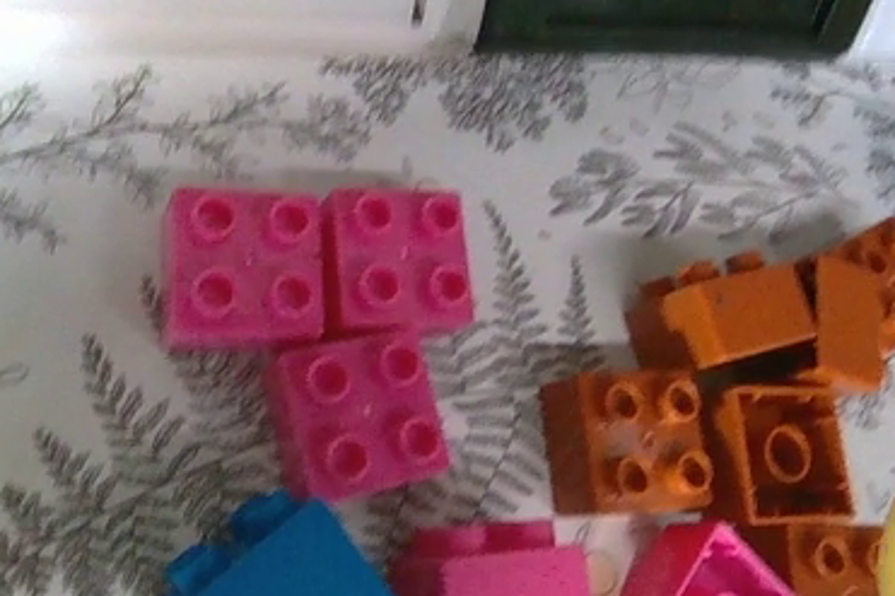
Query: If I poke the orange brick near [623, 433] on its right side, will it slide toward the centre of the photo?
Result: yes
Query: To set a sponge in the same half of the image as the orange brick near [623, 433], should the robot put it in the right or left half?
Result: right
